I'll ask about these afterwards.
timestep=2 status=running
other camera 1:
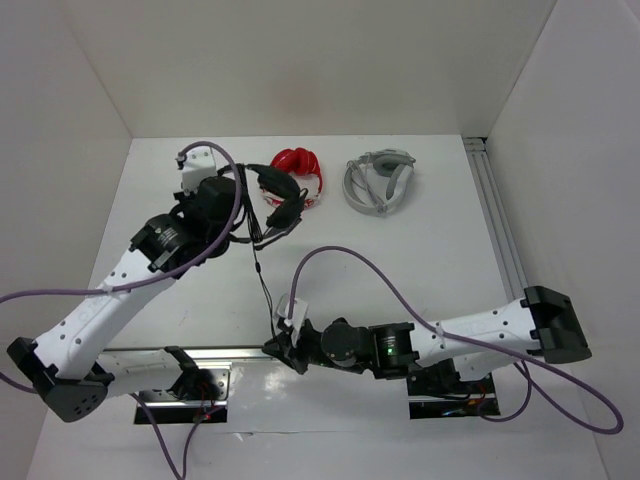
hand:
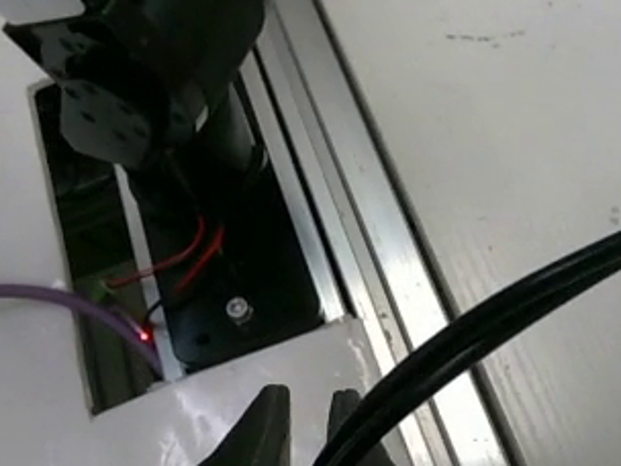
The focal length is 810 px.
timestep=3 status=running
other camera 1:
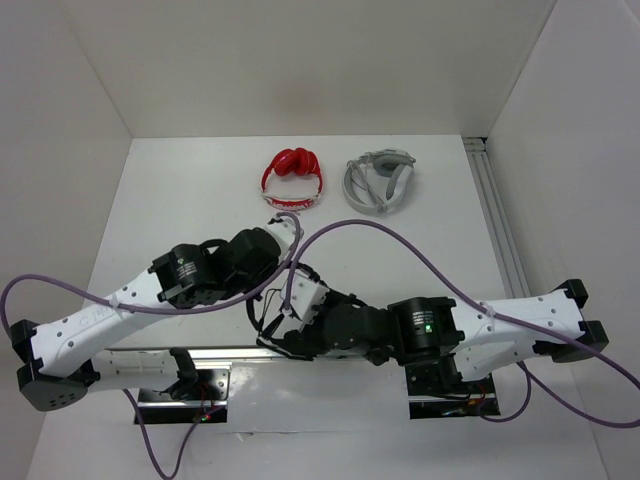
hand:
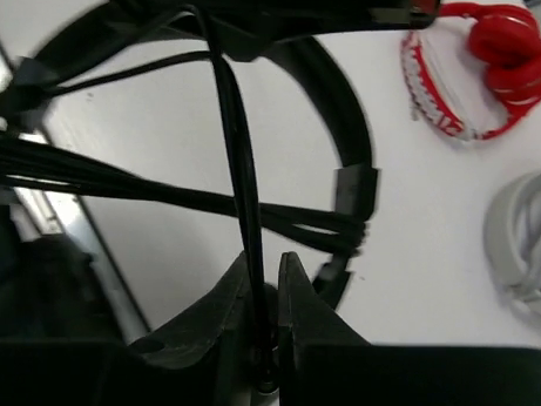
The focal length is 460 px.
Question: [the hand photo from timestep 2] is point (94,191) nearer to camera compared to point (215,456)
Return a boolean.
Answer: False

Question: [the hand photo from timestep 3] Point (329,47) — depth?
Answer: About 52.6cm

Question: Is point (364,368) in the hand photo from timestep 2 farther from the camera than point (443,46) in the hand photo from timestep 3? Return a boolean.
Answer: False

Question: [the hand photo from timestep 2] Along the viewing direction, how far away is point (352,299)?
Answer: About 36.9cm

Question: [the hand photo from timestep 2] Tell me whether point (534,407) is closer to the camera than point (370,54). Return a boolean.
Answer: True

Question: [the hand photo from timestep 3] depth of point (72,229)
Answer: About 38.6cm

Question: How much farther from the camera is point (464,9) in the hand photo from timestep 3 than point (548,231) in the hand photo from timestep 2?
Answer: 20.8cm

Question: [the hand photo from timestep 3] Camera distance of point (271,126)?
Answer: About 47.6cm

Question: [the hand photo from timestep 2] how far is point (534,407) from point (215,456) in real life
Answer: About 24.8cm

